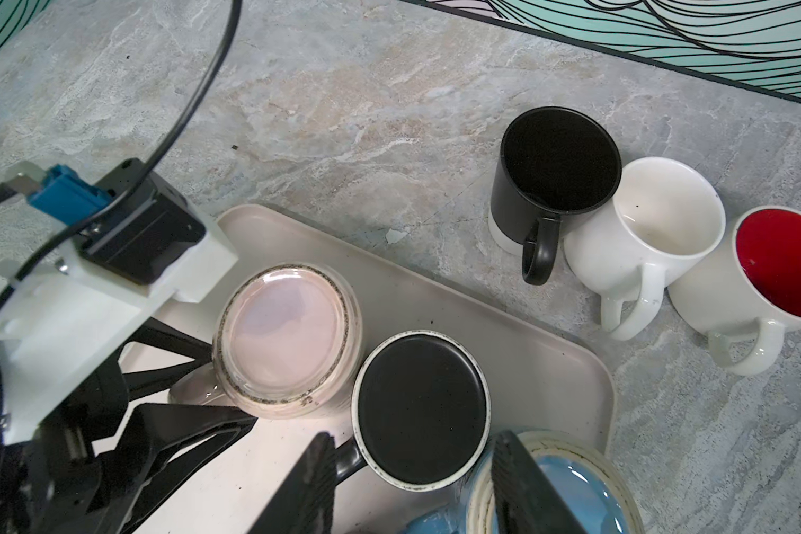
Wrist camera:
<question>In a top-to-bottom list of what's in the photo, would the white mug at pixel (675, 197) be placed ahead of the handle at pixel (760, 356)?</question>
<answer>yes</answer>
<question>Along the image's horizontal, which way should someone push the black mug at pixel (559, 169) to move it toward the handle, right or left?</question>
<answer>right</answer>
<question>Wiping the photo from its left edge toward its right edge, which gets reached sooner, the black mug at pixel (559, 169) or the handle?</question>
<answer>the black mug</answer>
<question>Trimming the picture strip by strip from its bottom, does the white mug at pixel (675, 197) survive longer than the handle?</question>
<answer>yes</answer>
